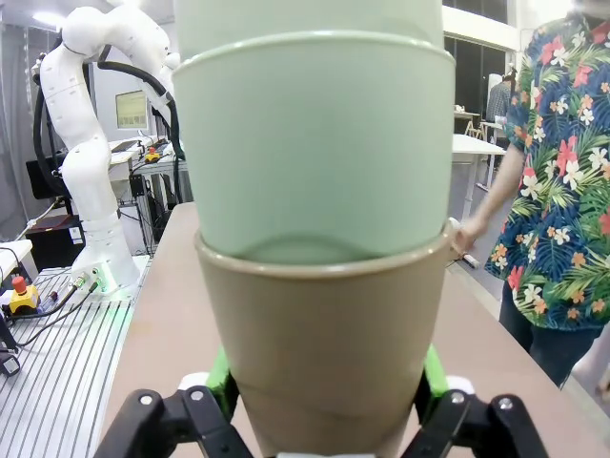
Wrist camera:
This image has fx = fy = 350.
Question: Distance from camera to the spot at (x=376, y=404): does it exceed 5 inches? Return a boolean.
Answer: False

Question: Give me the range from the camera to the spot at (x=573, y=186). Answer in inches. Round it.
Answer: Roughly 17 inches from the viewpoint.

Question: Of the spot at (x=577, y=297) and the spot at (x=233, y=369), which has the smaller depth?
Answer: It looks like the spot at (x=233, y=369) is nearer.

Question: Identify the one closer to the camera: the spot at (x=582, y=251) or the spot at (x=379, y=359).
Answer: The spot at (x=379, y=359) is in front.

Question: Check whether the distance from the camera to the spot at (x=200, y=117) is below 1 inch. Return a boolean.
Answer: False

